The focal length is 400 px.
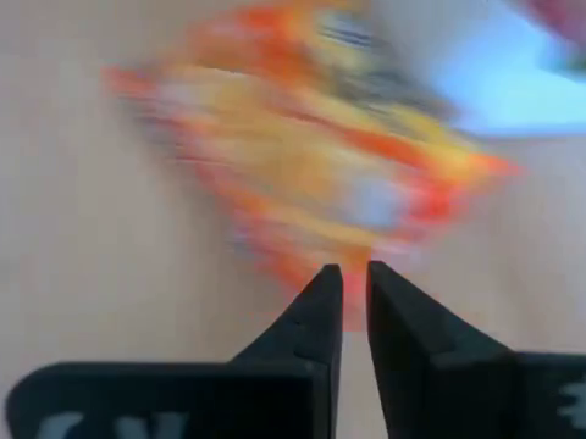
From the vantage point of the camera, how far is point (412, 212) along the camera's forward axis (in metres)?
0.181

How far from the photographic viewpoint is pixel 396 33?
20.9cm

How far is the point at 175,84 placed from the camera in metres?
0.175

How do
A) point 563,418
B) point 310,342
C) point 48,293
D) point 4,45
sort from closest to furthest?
point 563,418 < point 310,342 < point 48,293 < point 4,45

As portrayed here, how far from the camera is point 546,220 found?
200 millimetres

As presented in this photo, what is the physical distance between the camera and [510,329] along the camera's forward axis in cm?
17.8

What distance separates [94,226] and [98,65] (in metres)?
0.073

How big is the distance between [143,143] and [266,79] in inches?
2.43

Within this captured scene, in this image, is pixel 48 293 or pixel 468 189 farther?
pixel 468 189

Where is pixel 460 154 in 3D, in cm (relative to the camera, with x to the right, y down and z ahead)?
(8.3, -3.2, 19.3)

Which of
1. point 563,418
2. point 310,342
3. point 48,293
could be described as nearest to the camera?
point 563,418

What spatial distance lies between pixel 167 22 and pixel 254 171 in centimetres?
8.7

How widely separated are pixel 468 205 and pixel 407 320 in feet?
0.459

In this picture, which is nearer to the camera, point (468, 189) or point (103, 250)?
point (103, 250)

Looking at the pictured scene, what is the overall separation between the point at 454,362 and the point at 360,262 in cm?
11.5

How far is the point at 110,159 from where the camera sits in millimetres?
165

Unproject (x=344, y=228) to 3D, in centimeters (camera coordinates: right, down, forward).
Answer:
(2.2, 0.4, 16.9)

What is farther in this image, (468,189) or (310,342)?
(468,189)

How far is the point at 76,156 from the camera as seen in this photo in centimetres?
16.3

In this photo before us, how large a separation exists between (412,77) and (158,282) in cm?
15.5

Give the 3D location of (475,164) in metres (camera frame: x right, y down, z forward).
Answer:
(0.092, -0.028, 0.196)

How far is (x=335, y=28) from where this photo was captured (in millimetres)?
202

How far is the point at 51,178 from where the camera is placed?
15.9cm
